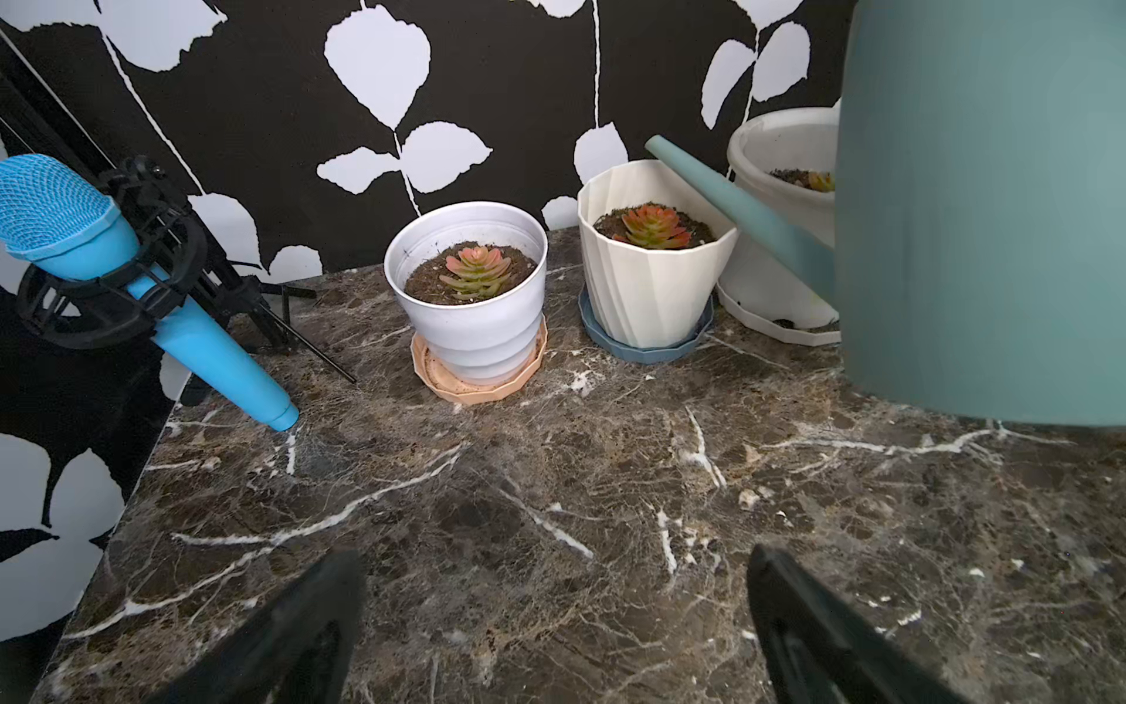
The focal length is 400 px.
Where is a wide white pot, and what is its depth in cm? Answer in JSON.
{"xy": [478, 335], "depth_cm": 30.1}
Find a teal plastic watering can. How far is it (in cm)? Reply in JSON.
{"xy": [971, 280], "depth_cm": 14.8}
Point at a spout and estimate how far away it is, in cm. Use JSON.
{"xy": [795, 247], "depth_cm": 24.4}
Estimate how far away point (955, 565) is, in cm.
25.7
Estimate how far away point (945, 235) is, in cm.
15.1
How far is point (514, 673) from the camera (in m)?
0.239
